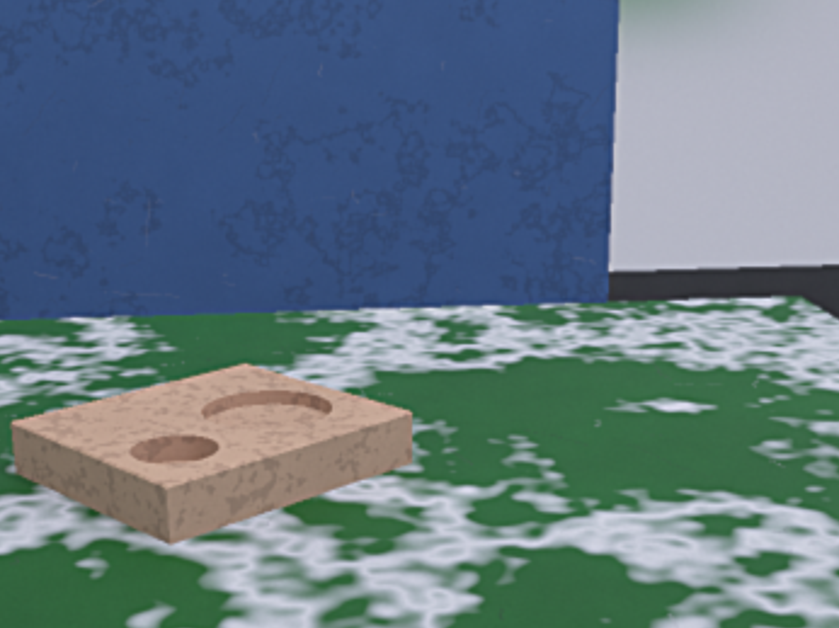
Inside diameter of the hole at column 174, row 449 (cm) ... 2.0
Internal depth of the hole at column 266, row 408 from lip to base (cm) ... 0.4
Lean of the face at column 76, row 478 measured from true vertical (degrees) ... 0
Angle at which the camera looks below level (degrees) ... 13
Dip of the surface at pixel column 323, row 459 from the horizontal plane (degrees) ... 90
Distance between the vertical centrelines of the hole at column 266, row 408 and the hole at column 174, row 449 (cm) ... 3.4
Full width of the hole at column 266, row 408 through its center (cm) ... 3.1
